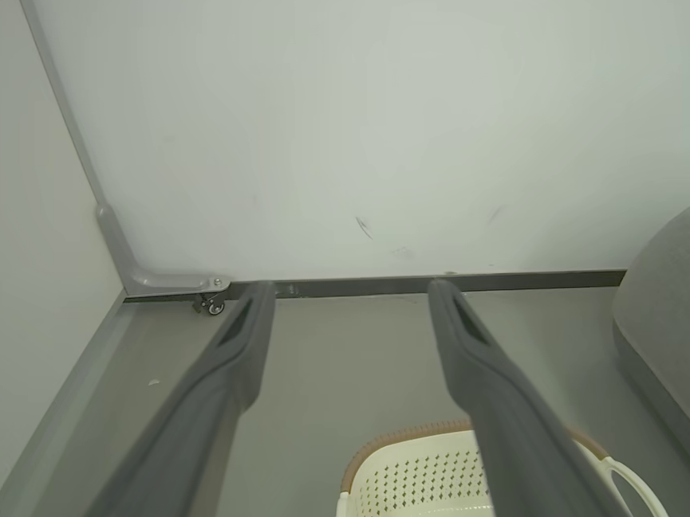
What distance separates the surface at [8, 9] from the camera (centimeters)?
roughly 55.8 centimeters
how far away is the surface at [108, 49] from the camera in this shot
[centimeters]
roughly 63.8 centimeters
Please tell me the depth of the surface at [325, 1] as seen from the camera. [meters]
roughly 0.600 meters
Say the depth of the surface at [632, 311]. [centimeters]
roughly 60.6 centimeters
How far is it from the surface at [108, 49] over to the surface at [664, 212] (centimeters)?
roughly 112.0 centimeters
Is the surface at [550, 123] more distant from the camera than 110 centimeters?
no
